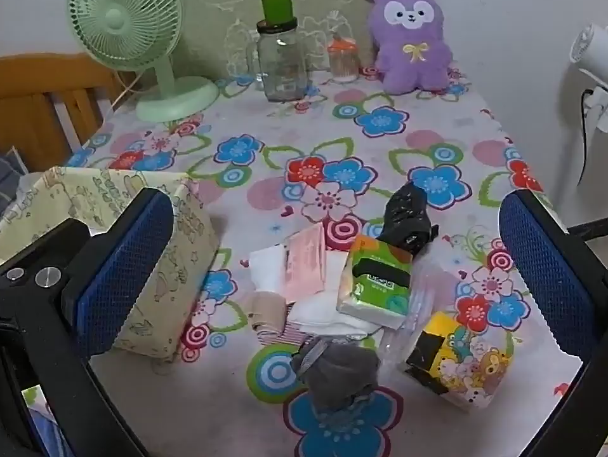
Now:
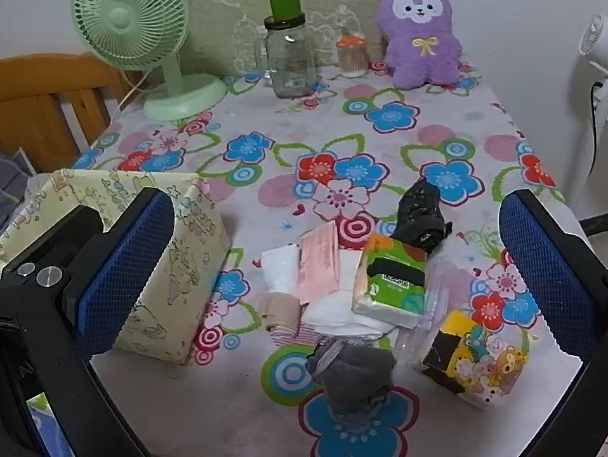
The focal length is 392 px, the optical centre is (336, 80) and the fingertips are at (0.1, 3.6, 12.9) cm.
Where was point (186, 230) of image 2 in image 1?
[175, 229]
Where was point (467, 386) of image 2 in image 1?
[450, 387]
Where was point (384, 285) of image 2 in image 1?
[368, 285]
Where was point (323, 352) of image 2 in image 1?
[307, 351]
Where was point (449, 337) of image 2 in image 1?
[432, 337]
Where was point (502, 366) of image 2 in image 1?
[485, 367]
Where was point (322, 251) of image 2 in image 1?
[309, 252]
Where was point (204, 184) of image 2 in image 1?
[194, 185]
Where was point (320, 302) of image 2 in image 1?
[306, 302]
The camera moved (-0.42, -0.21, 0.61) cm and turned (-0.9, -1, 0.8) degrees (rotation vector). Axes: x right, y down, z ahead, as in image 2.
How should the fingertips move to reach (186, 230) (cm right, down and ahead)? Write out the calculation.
Same point in image 1: (175, 229)
Lens distortion: too large to triangulate
Depth ≈ 28.8 cm
Right of the camera ≈ -12.3 cm
Down from the camera ≈ 12.3 cm
Offset = (right, down, depth) - fingertips = (-12.3, 12.3, 28.8) - (0.1, 3.6, 12.9) = (-12.4, 8.7, 15.9) cm
Is that point where the fingertips would close? no
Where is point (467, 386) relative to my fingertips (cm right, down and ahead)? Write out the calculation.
Same point in image 1: (450, 387)
Lens distortion: too large to triangulate
Depth ≈ 18.7 cm
Right of the camera ≈ 8.6 cm
Down from the camera ≈ 20.0 cm
Offset = (right, down, depth) - fingertips = (8.6, 20.0, 18.7) - (0.1, 3.6, 12.9) = (8.5, 16.4, 5.8) cm
Is that point where the fingertips would close? no
